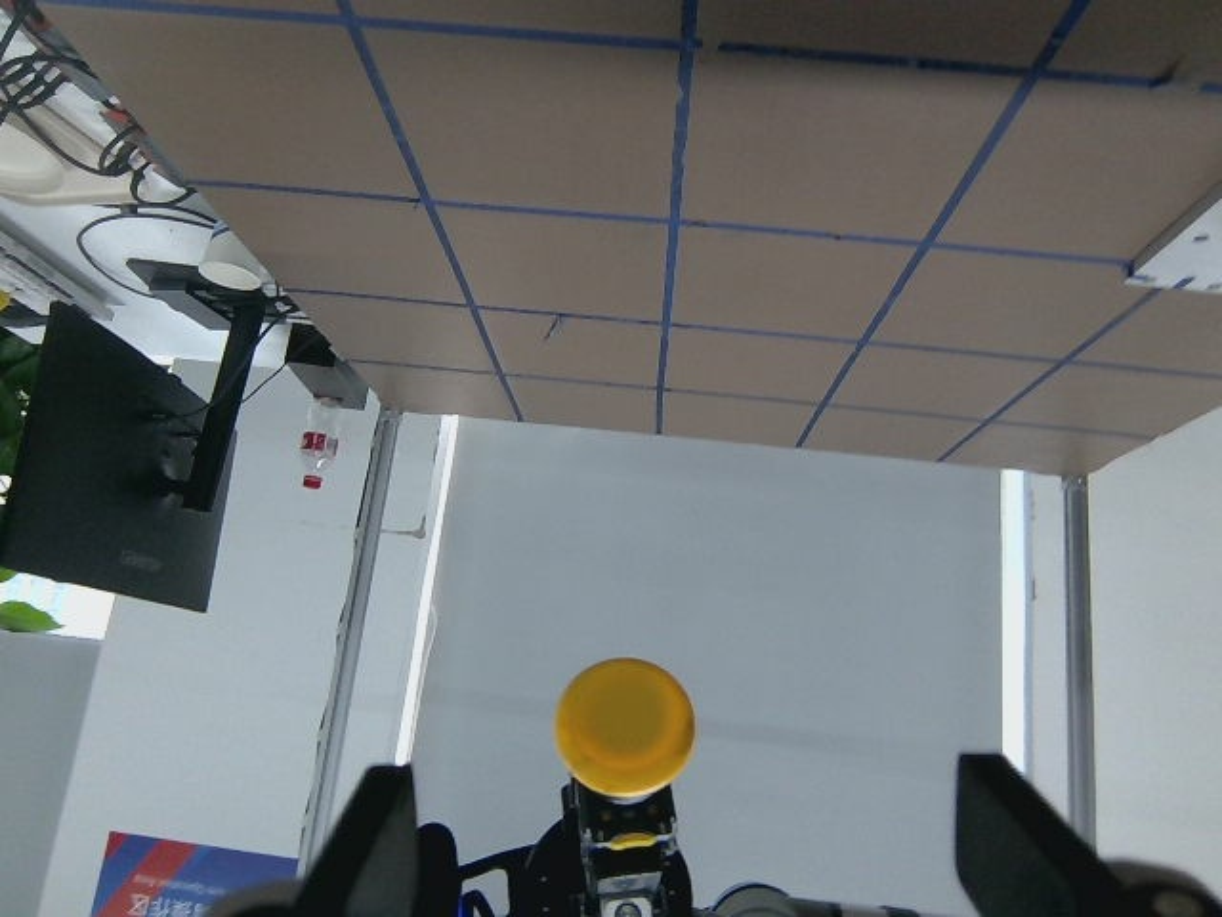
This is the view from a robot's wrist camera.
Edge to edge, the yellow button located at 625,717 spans 0.050 m.
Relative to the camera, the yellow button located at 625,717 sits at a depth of 0.311 m.
